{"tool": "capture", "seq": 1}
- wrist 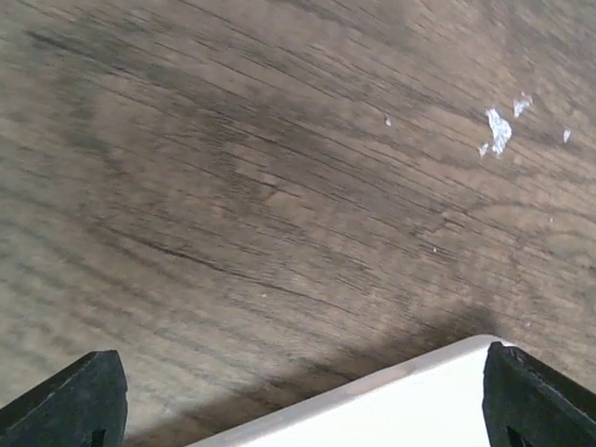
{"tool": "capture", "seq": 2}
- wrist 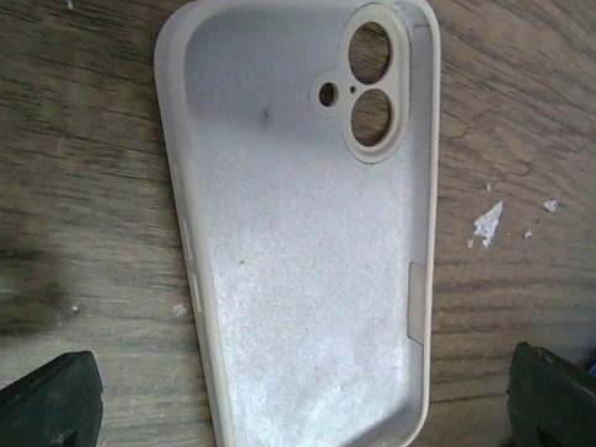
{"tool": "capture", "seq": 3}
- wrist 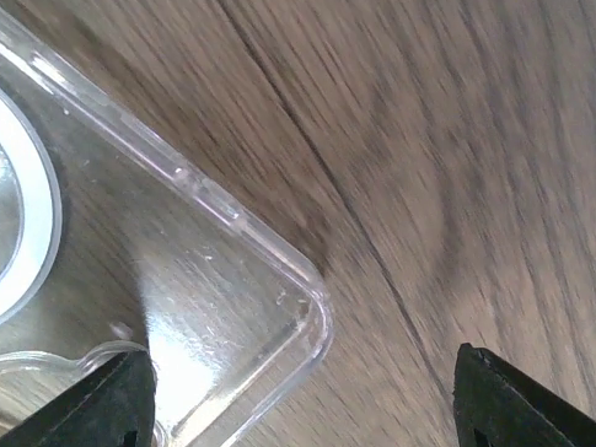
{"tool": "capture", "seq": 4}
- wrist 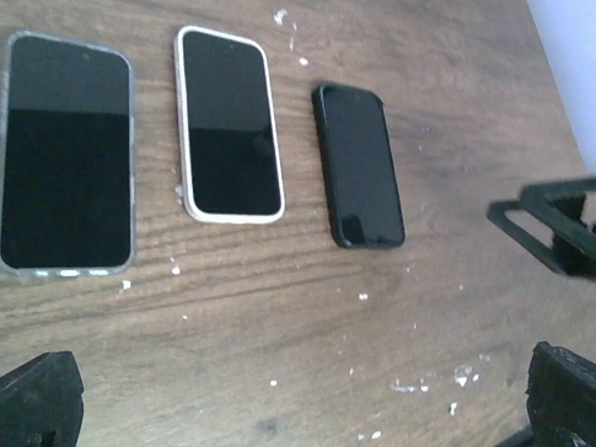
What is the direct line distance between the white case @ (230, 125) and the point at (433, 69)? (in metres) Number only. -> 0.296
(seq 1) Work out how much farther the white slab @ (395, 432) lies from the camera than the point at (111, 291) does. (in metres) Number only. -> 0.028
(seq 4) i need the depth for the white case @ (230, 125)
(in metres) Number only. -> 0.354
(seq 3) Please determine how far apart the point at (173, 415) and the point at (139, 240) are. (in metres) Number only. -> 0.043
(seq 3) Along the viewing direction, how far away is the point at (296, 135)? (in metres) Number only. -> 0.087
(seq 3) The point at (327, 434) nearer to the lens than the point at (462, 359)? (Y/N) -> N
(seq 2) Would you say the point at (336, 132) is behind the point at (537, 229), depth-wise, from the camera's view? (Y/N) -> N
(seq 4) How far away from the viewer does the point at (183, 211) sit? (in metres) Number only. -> 0.331
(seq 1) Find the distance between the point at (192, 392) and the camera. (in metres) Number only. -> 0.140
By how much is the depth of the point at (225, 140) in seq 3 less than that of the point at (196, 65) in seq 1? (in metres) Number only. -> 0.053
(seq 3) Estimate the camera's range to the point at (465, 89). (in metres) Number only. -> 0.090
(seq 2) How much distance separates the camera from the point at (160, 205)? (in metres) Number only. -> 0.112
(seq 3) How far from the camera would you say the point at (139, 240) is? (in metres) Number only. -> 0.089
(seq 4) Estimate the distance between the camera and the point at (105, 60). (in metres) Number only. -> 0.313
